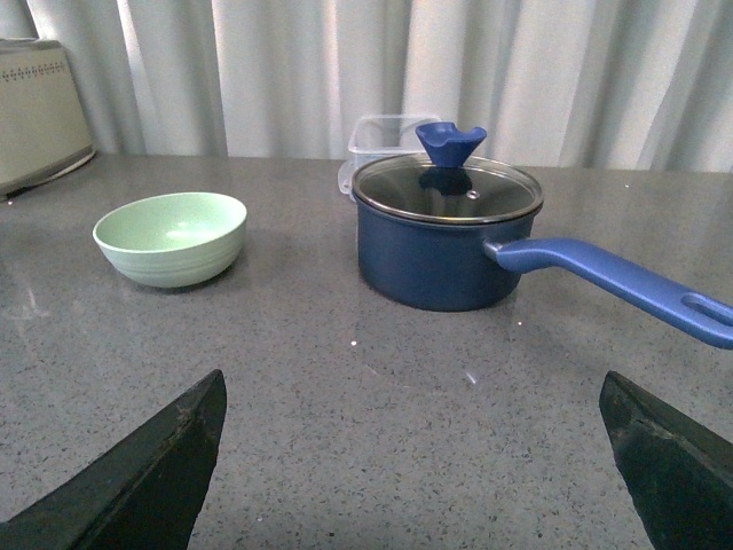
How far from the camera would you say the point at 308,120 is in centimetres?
77.8

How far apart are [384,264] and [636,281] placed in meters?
0.193

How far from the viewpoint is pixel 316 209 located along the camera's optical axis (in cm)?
59.3

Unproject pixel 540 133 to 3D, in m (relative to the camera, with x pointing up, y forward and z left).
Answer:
(0.239, 0.737, -0.281)

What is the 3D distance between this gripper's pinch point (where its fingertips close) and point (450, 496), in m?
0.174

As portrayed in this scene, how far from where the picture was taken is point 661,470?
0.267 ft

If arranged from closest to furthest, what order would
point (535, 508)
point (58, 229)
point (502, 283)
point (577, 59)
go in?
point (535, 508)
point (502, 283)
point (58, 229)
point (577, 59)

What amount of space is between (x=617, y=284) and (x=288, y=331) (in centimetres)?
23.6

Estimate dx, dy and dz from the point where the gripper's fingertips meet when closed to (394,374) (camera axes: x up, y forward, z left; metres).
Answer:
(-0.044, 0.225, -0.012)

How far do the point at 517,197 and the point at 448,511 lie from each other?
250 millimetres

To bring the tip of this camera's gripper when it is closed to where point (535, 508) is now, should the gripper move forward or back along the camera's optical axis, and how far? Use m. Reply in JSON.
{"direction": "forward", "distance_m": 0.137}

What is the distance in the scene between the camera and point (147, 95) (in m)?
0.752

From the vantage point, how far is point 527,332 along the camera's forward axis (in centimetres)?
36.8

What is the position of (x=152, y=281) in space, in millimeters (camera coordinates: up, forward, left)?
(-1, 392, 185)

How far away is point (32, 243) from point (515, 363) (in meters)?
0.520

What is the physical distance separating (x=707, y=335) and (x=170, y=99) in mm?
796

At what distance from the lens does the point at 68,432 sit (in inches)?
10.95

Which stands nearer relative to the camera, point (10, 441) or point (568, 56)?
point (10, 441)

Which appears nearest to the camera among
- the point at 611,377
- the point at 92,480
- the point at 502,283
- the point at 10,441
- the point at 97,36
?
the point at 92,480

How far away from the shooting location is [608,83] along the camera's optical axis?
71.7 centimetres

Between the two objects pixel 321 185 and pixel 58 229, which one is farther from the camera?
pixel 321 185

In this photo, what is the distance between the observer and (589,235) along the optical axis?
0.533 meters

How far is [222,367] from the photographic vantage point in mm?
330

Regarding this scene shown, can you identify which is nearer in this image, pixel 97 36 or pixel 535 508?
pixel 535 508

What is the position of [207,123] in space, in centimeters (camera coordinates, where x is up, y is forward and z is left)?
(27.8, 80.1, 28.1)

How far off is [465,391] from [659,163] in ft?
2.287

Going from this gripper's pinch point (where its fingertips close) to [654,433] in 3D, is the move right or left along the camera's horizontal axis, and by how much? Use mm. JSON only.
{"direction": "right", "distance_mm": 45}
